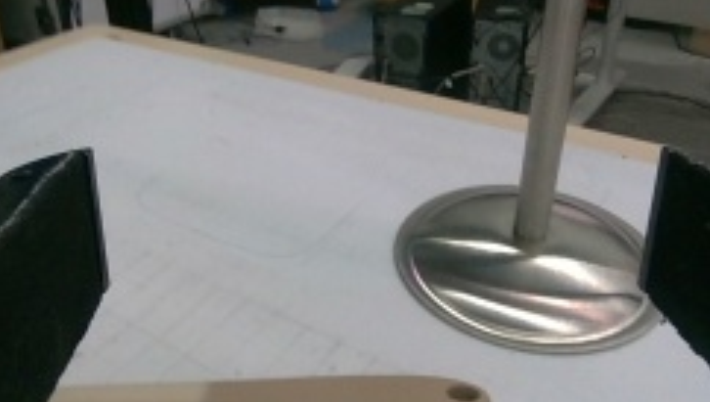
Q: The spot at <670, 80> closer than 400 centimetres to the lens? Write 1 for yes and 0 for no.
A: 1
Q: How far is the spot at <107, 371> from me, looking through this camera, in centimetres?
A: 30.0 centimetres.
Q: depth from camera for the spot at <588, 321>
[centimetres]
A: 32.2 centimetres.
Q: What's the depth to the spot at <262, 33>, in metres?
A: 2.701 metres.
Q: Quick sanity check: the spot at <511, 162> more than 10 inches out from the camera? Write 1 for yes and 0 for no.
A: 1
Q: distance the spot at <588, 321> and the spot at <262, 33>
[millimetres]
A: 2558 millimetres.
